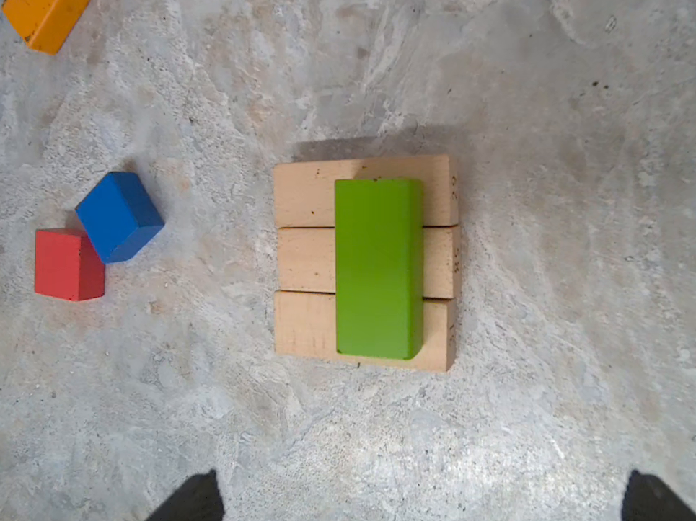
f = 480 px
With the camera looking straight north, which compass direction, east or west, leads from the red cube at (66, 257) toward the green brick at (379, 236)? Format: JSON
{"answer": "east"}

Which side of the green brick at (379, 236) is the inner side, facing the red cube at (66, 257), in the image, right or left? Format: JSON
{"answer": "left"}

